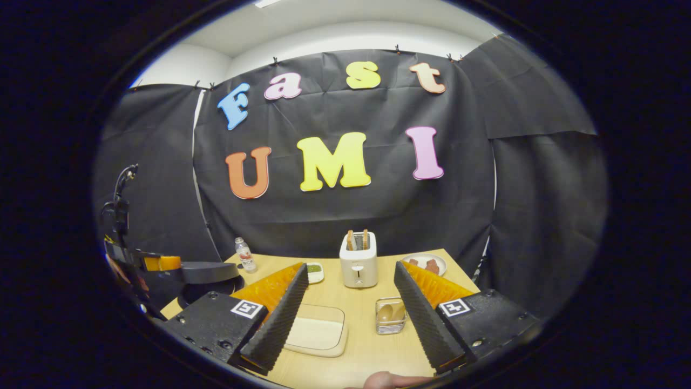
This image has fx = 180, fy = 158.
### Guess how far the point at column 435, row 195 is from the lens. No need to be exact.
0.82 m.

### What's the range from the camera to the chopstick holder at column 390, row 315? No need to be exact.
0.32 m.

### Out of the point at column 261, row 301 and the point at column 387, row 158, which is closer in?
The point at column 261, row 301.

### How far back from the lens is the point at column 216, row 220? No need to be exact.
0.87 m.

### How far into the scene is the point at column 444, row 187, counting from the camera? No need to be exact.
0.81 m.

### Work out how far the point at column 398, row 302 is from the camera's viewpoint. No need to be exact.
0.34 m.

